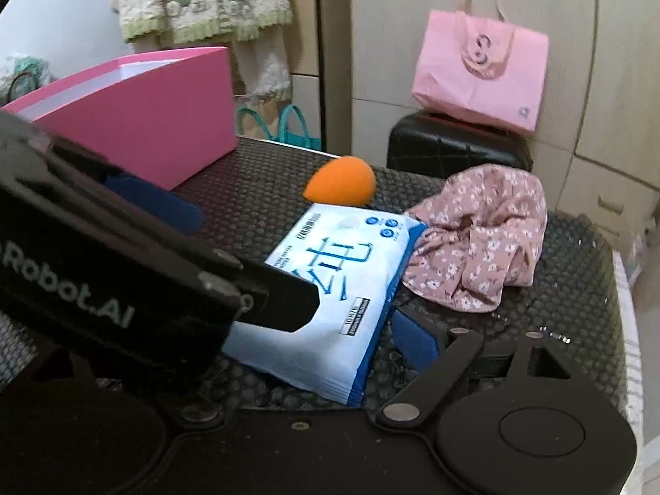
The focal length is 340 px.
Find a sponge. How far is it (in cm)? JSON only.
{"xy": [344, 182], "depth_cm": 23.5}
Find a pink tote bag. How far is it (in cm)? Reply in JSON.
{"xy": [481, 70], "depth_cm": 65.5}
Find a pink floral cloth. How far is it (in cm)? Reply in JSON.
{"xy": [481, 242], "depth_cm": 16.7}
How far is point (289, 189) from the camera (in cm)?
28.5
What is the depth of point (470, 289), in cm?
16.4
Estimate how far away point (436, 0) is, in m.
0.700
